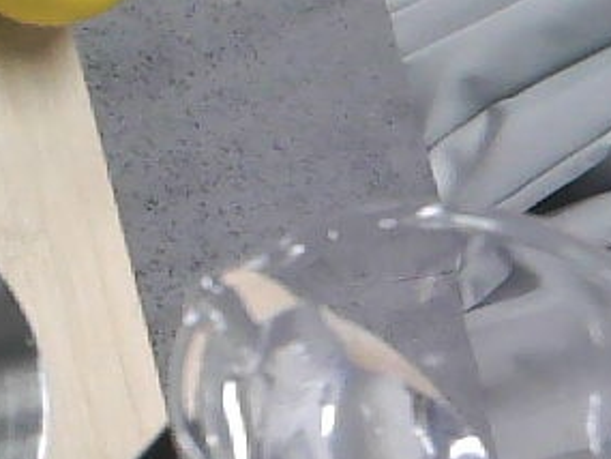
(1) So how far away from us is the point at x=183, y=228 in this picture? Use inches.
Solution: Roughly 17.9 in from the viewpoint.
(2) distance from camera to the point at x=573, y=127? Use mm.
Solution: The depth is 627 mm.
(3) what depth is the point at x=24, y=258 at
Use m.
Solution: Looks like 0.352 m.
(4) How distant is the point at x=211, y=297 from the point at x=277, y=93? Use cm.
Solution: About 45.3 cm.
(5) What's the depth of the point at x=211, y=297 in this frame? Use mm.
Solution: 106 mm from the camera.
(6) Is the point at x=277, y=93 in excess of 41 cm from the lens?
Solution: yes
